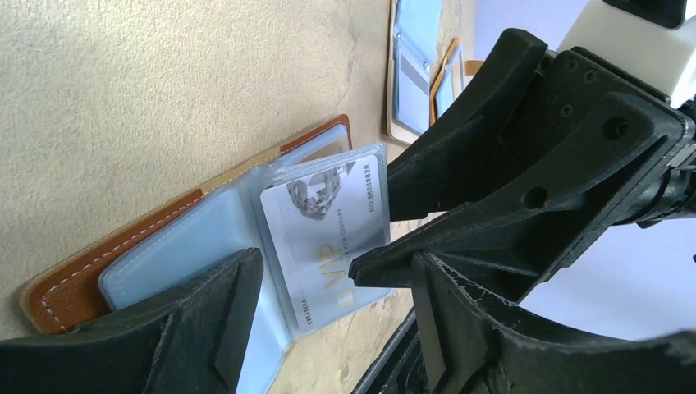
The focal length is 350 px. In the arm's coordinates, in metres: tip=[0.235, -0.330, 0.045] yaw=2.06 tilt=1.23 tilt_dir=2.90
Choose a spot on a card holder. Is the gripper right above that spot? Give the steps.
Card holder: pixel (74, 283)
Going straight down, the gripper lands at: (298, 253)
Gap right in the picture ≈ -0.078 m
Gap up in the picture ≈ 0.004 m
Picture right, in the arm's axes = (cos(yaw), sin(yaw)) = (cos(2.06), sin(2.06)) = (-0.470, 0.883)
Picture up, in the arm's axes = (-sin(yaw), cos(yaw)) = (-0.883, -0.470)
Move = gap right × picture right + gap up × picture up = -0.078 × (-0.470, 0.883) + 0.004 × (-0.883, -0.470) = (0.033, -0.071) m
Goal = tip + move = (0.235, -0.330) + (0.033, -0.071) = (0.268, -0.401) m
Distance to move = √(0.033² + (-0.071)²) = 0.078 m
Lined up (within 0.02 m)? 0.078 ≥ 0.02, so no
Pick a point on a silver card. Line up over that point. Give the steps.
Silver card: pixel (328, 238)
Going straight down, the gripper lands at: (298, 253)
Gap right in the picture ≈ 0.012 m
Gap up in the picture ≈ 0.006 m
Picture right, in the arm's axes = (cos(yaw), sin(yaw)) = (cos(2.06), sin(2.06)) = (-0.470, 0.883)
Picture up, in the arm's axes = (-sin(yaw), cos(yaw)) = (-0.883, -0.470)
Move = gap right × picture right + gap up × picture up = 0.012 × (-0.470, 0.883) + 0.006 × (-0.883, -0.470) = (-0.011, 0.008) m
Goal = tip + move = (0.235, -0.330) + (-0.011, 0.008) = (0.224, -0.322) m
Distance to move = √((-0.011)² + 0.008²) = 0.014 m
Lined up before moving (within 0.02 m)? 0.014 < 0.02, so yes
